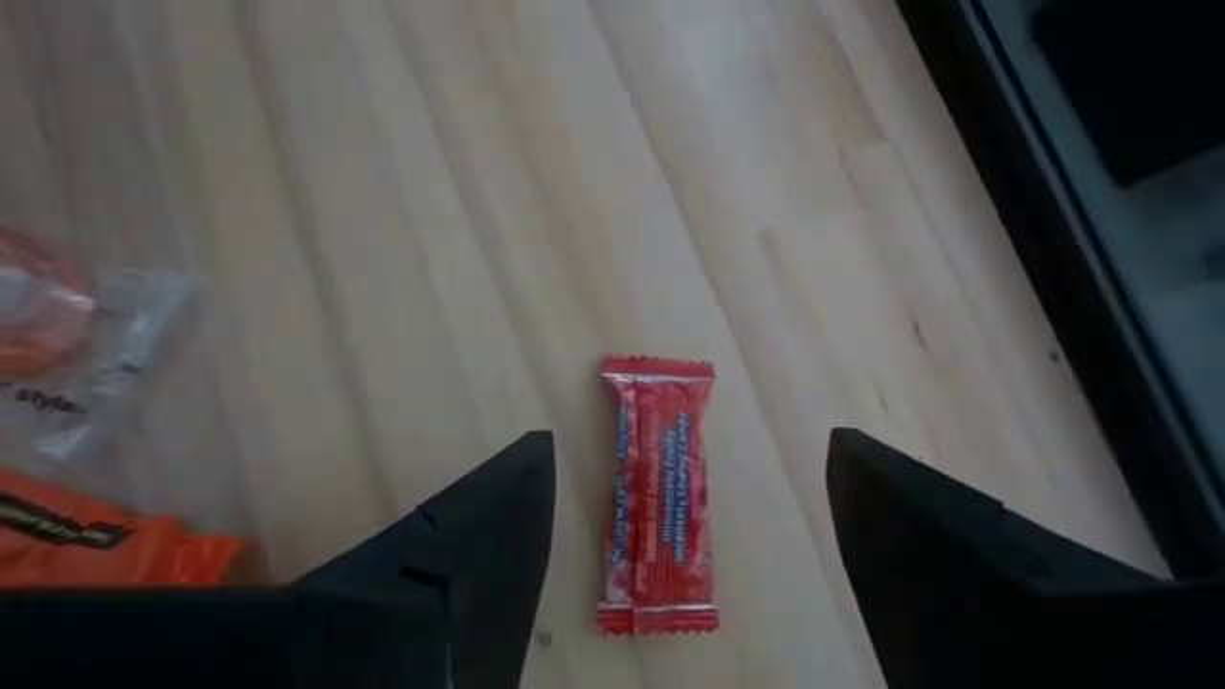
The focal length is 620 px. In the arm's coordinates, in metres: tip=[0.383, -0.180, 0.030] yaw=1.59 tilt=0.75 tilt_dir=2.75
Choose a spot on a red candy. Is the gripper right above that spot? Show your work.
Red candy: pixel (657, 544)
Spot straight below the gripper: (602, 477)
Offset right in the image ≈ 0.012 m
Offset up in the image ≈ -0.015 m
Image right, in the arm's axes = (cos(yaw), sin(yaw)) = (cos(1.59), sin(1.59)) = (-0.019, 1.000)
Image up, in the arm's axes = (-sin(yaw), cos(yaw)) = (-1.000, -0.019)
Move = offset right × image right + offset up × image up = 0.012 × (-0.019, 1.000) + (-0.015) × (-1.000, -0.019) = (0.015, 0.012) m
Goal = tip + move = (0.383, -0.180) + (0.015, 0.012) = (0.398, -0.168) m
Distance to move = √(0.015² + 0.012²) = 0.019 m
Lined up (within 0.02 m)? 0.019 < 0.02, so yes
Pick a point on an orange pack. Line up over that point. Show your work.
Orange pack: pixel (79, 542)
Spot straight below the gripper: (602, 477)
Offset right in the image ≈ -0.092 m
Offset up in the image ≈ -0.016 m
Image right, in the arm's axes = (cos(yaw), sin(yaw)) = (cos(1.59), sin(1.59)) = (-0.019, 1.000)
Image up, in the arm's axes = (-sin(yaw), cos(yaw)) = (-1.000, -0.019)
Move = offset right × image right + offset up × image up = -0.092 × (-0.019, 1.000) + (-0.016) × (-1.000, -0.019) = (0.018, -0.092) m
Goal = tip + move = (0.383, -0.180) + (0.018, -0.092) = (0.401, -0.272) m
Distance to move = √(0.018² + (-0.092)²) = 0.094 m
Lined up before moving (within 0.02 m)? 0.094 ≥ 0.02, so no
